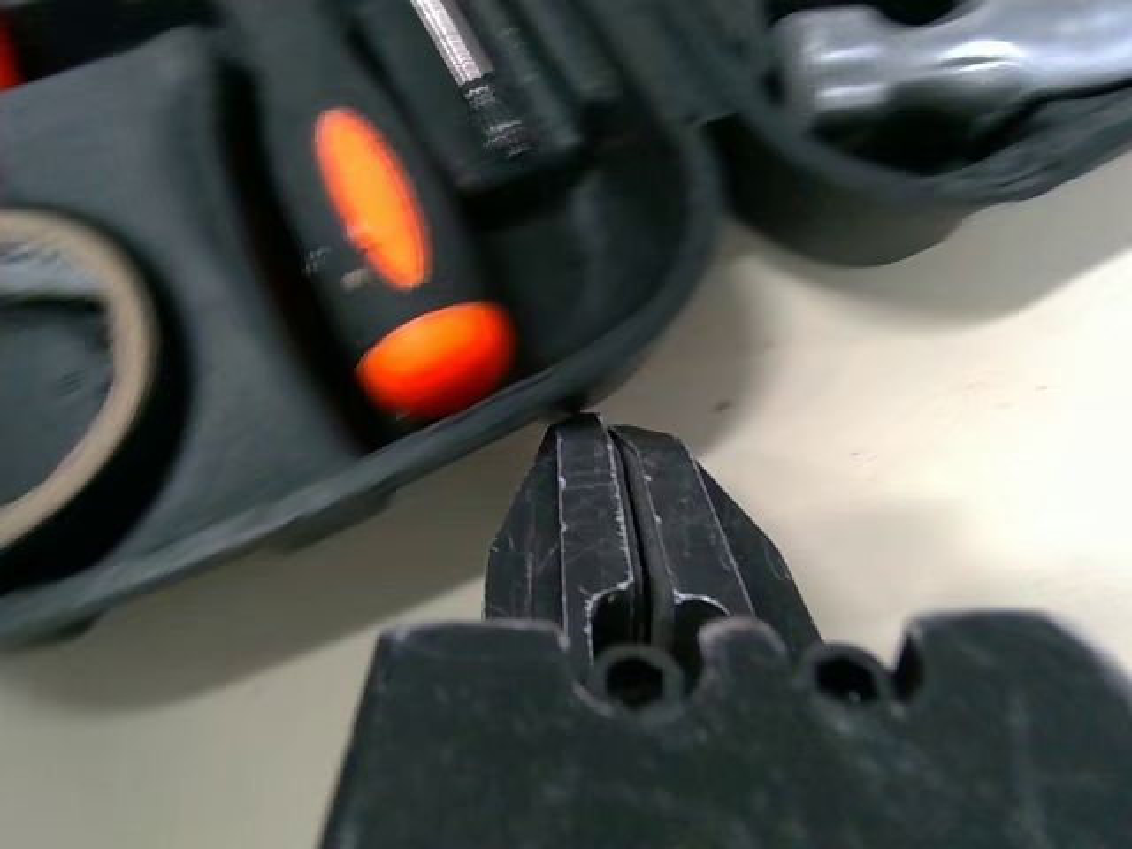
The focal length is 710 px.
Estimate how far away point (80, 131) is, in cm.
10.8
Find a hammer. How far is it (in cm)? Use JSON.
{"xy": [858, 69], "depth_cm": 11.4}
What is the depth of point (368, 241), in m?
0.104
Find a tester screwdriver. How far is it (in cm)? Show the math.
Pixel: (375, 221)
Endpoints: (291, 228), (430, 163)
Size in pixels = sqrt((430 - 291)^2 + (228 - 163)^2) = 153 px
True size: about 2.4 cm
Distance from the camera = focal length * true size / size in pixels = 710 * 2.4 / 153 = 11.1 cm
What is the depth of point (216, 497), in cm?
9.0
